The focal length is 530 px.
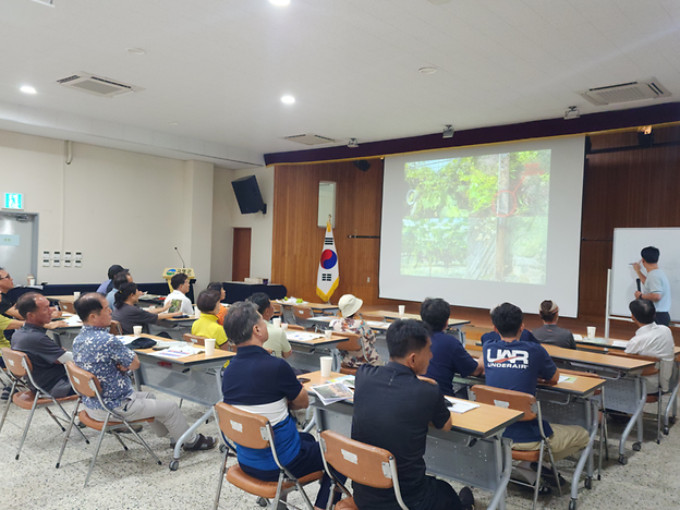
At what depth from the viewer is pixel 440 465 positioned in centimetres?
287

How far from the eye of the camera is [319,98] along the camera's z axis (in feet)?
24.2

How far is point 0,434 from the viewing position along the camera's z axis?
13.5 feet

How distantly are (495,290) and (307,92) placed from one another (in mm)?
4307

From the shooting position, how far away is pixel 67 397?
12.4 feet

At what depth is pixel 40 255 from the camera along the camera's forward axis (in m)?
9.60

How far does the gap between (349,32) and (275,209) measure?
261 inches

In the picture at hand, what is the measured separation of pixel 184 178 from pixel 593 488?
34.1ft

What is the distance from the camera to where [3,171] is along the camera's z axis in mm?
9195

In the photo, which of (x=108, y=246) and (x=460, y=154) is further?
(x=108, y=246)

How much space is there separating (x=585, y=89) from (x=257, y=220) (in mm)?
7630

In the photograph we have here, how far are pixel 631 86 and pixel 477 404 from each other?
529cm

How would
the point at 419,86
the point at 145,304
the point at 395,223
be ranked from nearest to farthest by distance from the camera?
the point at 419,86 < the point at 145,304 < the point at 395,223

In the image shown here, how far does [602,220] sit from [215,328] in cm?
674

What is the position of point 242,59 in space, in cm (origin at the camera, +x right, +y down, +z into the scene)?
(-109, -218, 591)

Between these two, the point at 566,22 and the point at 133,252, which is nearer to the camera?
the point at 566,22

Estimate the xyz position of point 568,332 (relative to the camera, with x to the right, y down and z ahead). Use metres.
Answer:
(1.94, 0.66, 4.51)

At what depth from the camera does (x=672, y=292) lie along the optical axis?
6.50m

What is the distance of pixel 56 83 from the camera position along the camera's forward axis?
706 cm

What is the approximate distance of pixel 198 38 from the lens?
5365 mm

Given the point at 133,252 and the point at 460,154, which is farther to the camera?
the point at 133,252

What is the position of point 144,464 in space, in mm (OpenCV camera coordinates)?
(-1344, 1441, 3617)

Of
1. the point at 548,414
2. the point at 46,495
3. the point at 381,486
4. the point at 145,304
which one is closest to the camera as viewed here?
the point at 381,486
